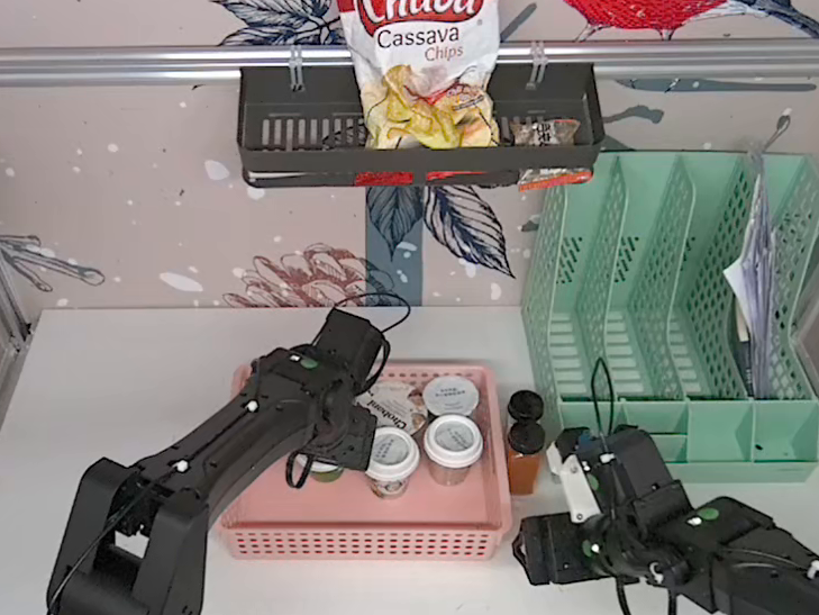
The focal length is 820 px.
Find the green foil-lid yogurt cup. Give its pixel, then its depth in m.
(446, 396), 1.063 m
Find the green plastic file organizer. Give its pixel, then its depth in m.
(656, 291), 1.141 m
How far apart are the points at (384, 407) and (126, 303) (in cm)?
46.3
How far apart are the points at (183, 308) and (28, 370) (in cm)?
24.3
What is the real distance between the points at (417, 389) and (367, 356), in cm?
26.4
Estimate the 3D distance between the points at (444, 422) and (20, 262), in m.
0.673
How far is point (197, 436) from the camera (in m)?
0.625
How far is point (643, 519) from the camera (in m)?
0.670
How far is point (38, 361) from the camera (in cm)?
122.3
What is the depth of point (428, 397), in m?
1.052
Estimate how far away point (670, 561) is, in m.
0.618
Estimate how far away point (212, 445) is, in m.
0.611
